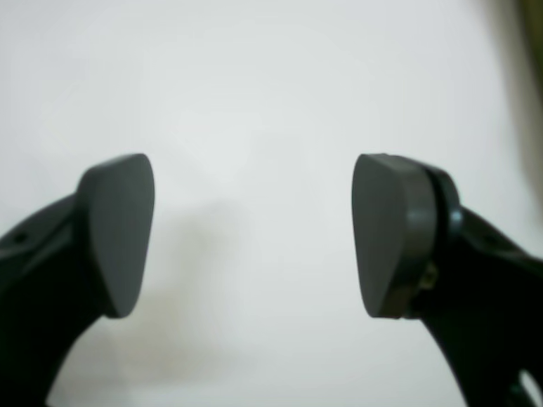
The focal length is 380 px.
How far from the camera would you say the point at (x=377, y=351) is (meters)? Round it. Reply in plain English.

From the viewpoint of this photo, the point at (x=377, y=351) is 0.19 m away.

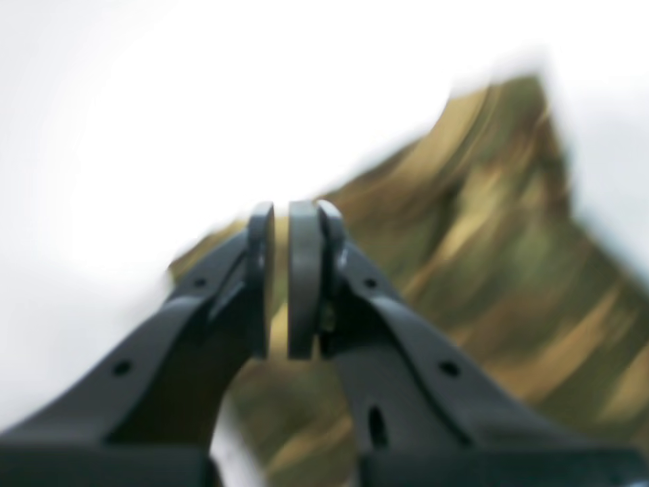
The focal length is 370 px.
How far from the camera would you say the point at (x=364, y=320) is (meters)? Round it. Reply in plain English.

From the viewpoint of this photo, the point at (x=364, y=320) is 0.08 m away.

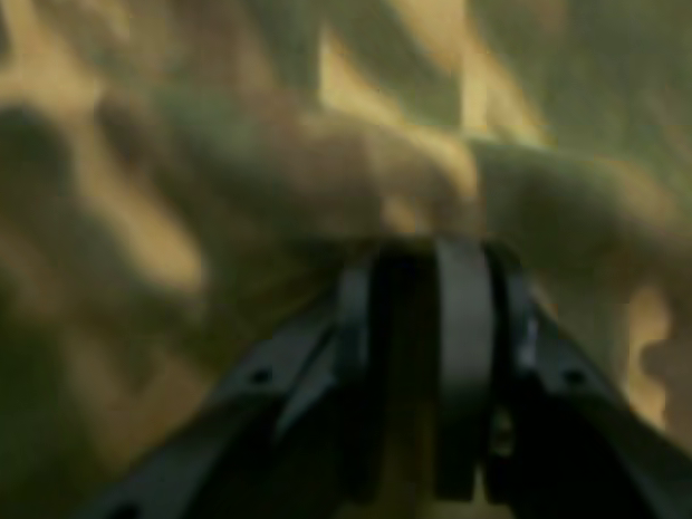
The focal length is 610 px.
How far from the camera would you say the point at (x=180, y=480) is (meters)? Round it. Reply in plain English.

From the viewpoint of this photo, the point at (x=180, y=480) is 0.07 m away.

